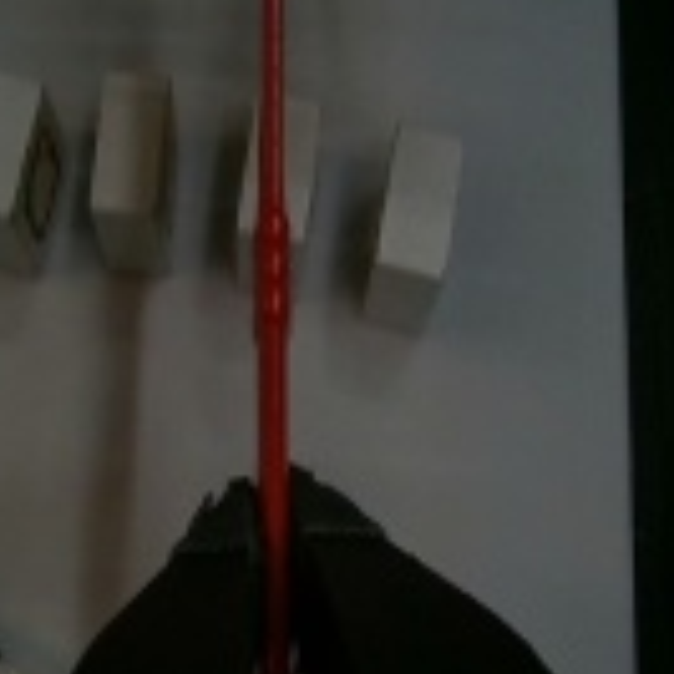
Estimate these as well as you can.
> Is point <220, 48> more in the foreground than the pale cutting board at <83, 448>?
no
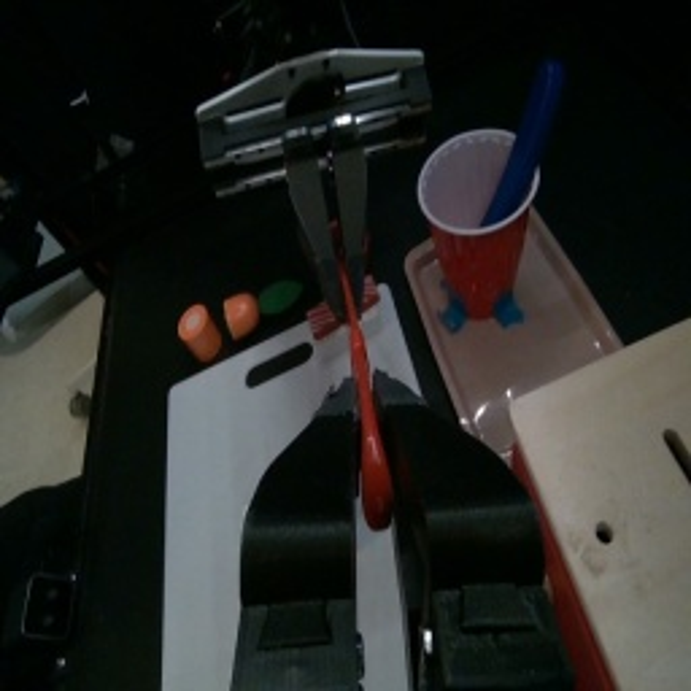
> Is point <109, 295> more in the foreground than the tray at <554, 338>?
no
